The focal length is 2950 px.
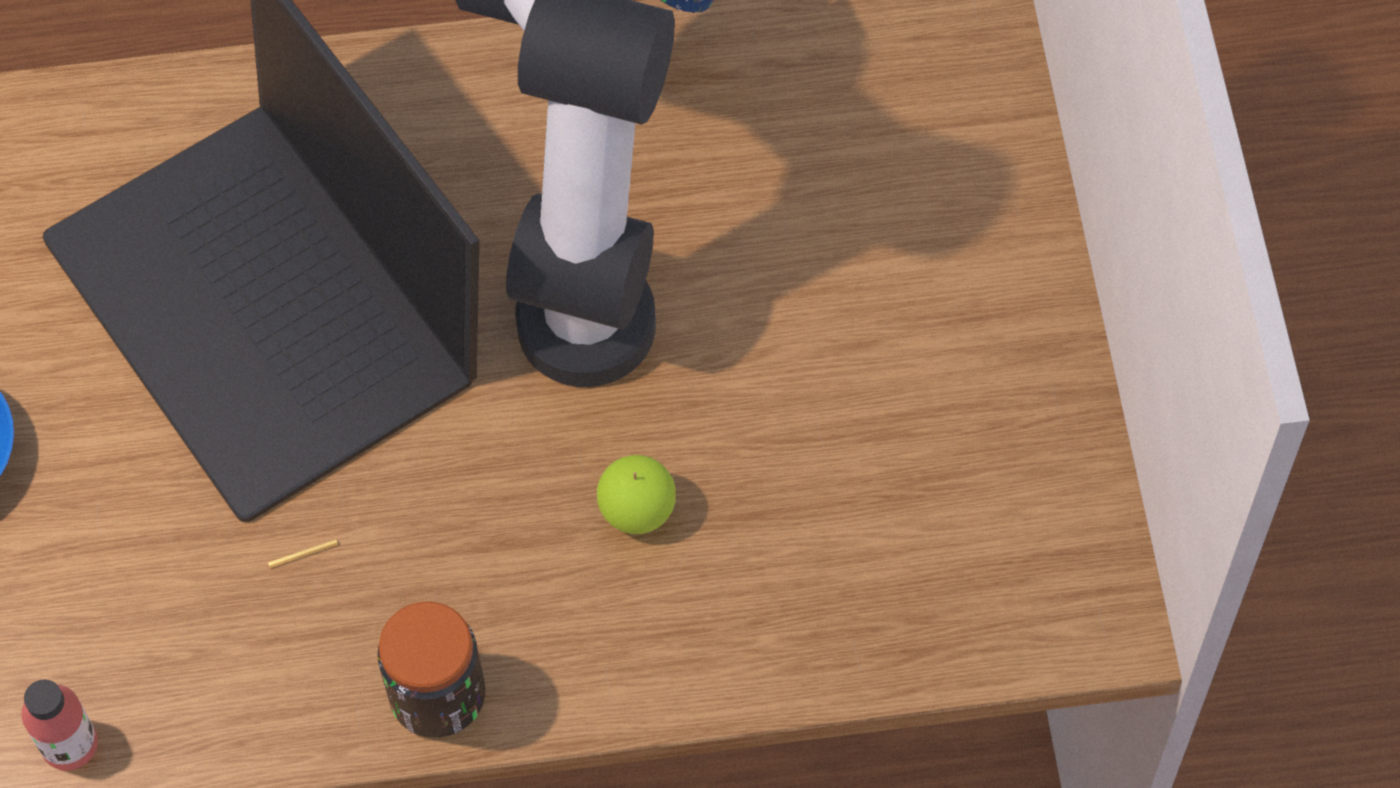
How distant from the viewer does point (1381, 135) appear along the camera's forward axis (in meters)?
3.56

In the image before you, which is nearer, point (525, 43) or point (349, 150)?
point (525, 43)

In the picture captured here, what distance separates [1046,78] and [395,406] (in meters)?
0.68

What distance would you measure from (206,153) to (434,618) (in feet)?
1.86

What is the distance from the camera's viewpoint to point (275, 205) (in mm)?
2678

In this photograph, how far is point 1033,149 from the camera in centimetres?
271.0

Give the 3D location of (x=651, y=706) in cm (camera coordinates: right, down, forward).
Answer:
(-4.0, 26.1, 246.2)

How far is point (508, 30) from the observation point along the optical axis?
2778 mm

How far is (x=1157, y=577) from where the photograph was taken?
251.0 centimetres

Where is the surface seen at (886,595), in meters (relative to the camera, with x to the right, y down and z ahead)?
(0.158, 0.171, 2.506)

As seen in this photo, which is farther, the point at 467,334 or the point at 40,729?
the point at 467,334

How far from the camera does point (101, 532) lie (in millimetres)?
2542

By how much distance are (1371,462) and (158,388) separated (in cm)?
146.2

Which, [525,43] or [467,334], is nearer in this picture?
[525,43]

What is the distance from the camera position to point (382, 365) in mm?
2599

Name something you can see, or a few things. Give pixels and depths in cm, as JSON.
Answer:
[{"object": "jar", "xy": [431, 669], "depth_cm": 235.9}]

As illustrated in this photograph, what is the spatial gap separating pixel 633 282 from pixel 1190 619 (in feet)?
1.78

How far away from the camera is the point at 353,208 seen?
2634 mm
